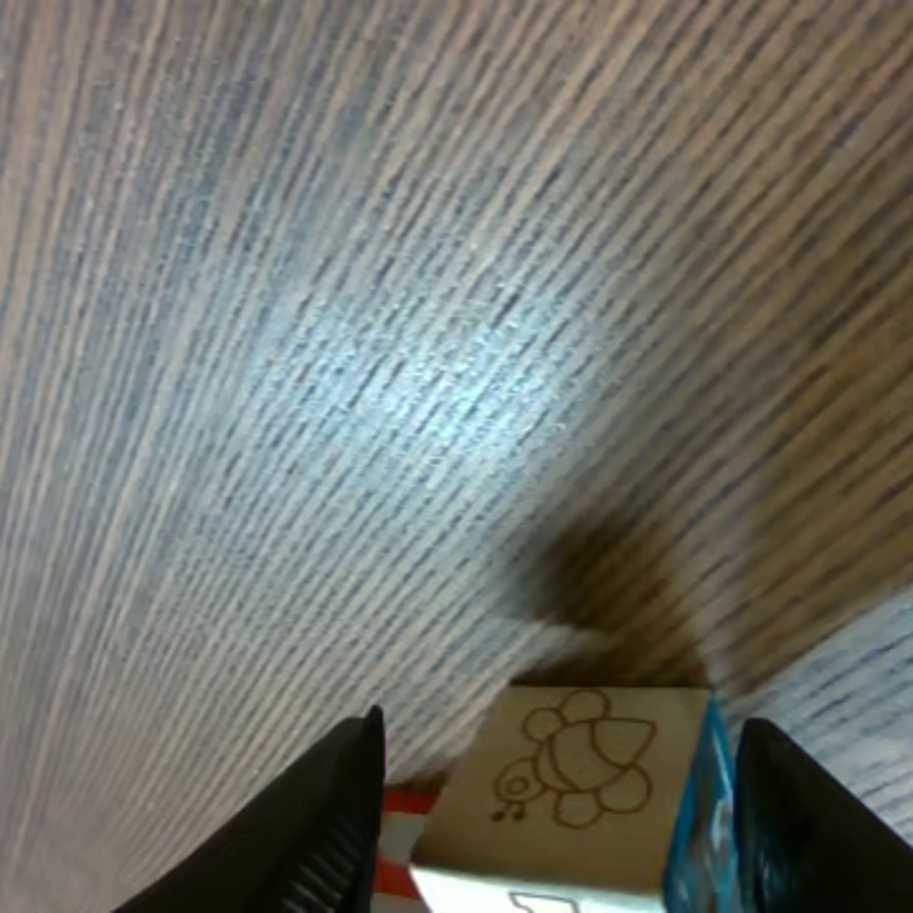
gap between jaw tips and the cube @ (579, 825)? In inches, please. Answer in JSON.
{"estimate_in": 0.3}

